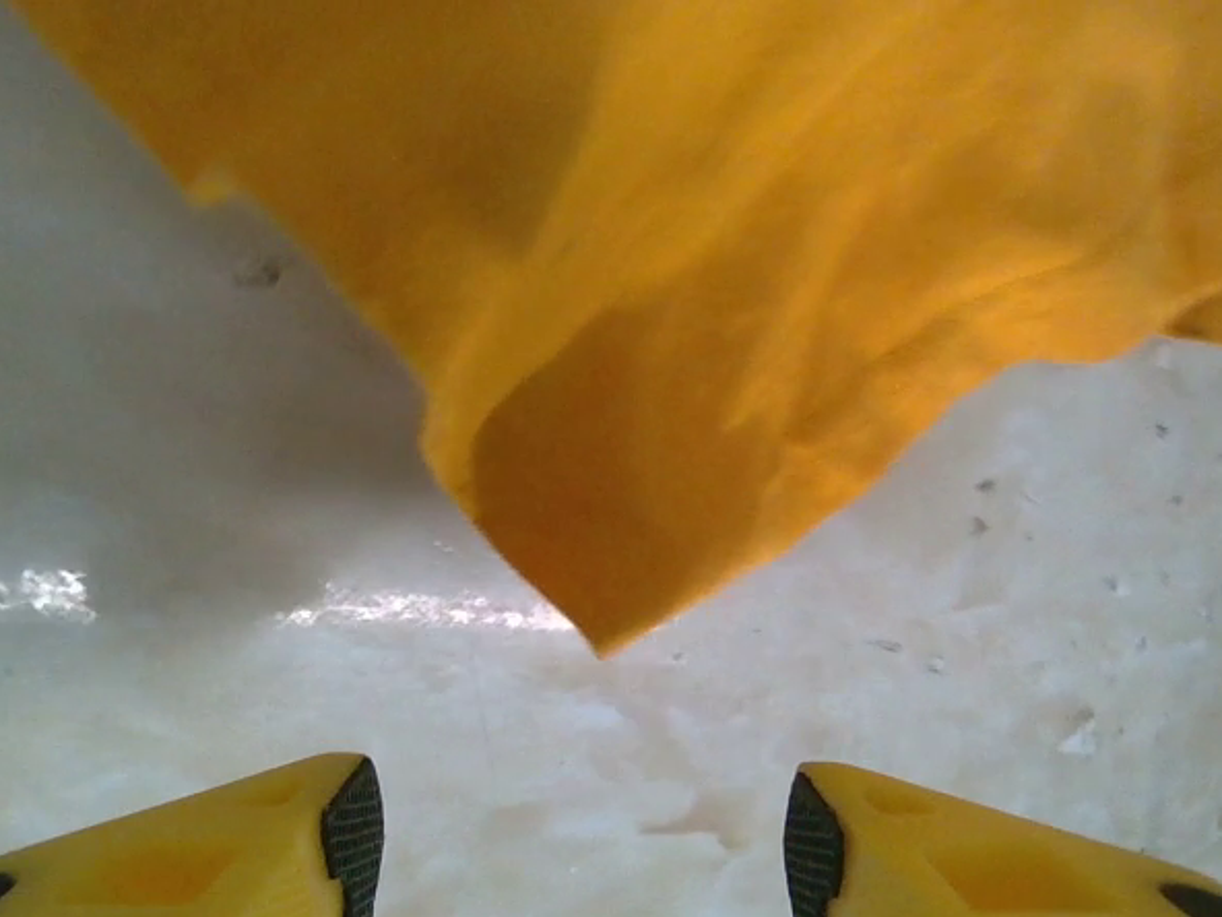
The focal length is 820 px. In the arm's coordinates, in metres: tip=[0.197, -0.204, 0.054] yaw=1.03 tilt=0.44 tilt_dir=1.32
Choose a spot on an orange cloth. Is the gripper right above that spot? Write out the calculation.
Orange cloth: at (688, 253)
Where the gripper would land: (474, 635)
Gap right in the image ≈ 0.030 m
Gap up in the image ≈ 0.059 m
Image right, in the arm's axes = (cos(yaw), sin(yaw)) = (cos(1.03), sin(1.03)) = (0.515, 0.857)
Image up, in the arm's axes = (-sin(yaw), cos(yaw)) = (-0.857, 0.515)
Move = gap right × image right + gap up × image up = 0.030 × (0.515, 0.857) + 0.059 × (-0.857, 0.515) = (-0.035, 0.056) m
New position = tip + move = (0.197, -0.204) + (-0.035, 0.056) = (0.162, -0.148) m
Length of the move = √((-0.035)² + 0.056²) = 0.066 m
Lined up (within 0.02 m)? 0.066 ≥ 0.02, so no
